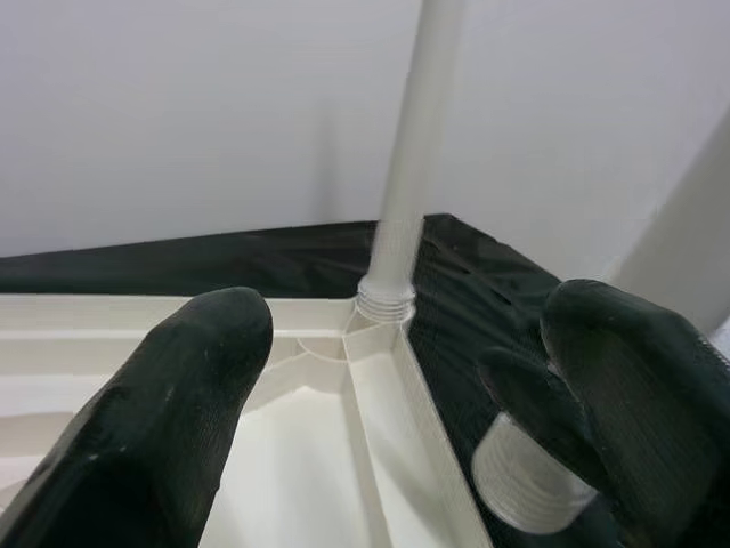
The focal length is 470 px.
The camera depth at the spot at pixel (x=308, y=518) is 25 cm.
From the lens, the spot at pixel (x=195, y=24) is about 42 cm away.
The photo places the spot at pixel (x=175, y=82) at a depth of 43 cm.
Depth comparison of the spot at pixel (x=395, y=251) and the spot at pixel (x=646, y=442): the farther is the spot at pixel (x=395, y=251).
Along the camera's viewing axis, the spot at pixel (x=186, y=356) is 7 cm out.
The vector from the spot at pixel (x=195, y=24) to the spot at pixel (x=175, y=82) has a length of 6 cm.
